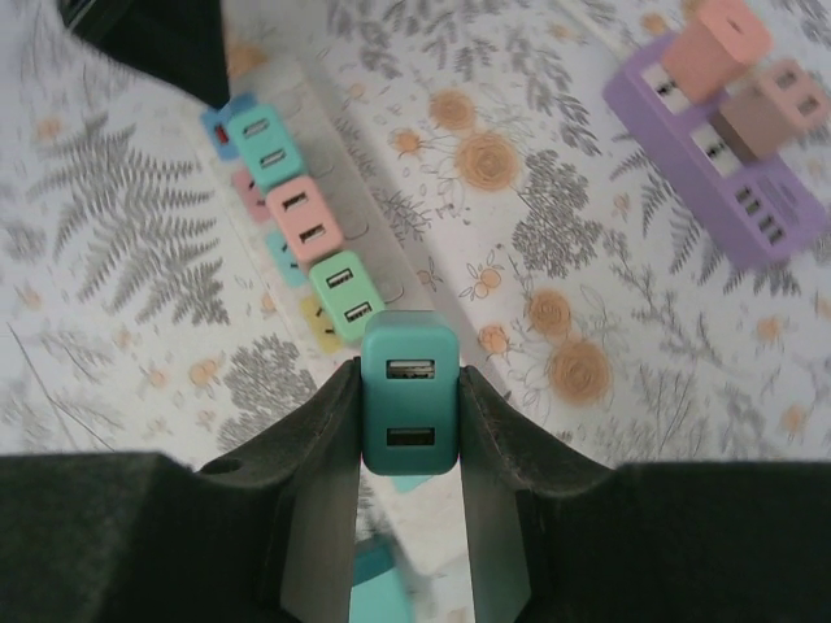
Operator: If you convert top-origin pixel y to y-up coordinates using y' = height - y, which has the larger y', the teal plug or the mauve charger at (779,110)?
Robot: The mauve charger
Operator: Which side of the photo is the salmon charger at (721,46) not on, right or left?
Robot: Left
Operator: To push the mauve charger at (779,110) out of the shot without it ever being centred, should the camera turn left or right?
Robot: Left
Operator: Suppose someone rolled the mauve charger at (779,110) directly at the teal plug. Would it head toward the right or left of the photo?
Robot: Left
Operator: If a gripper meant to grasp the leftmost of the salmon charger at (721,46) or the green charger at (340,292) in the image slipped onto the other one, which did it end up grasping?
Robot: The salmon charger
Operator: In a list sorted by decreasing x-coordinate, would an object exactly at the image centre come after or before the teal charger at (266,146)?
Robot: Before
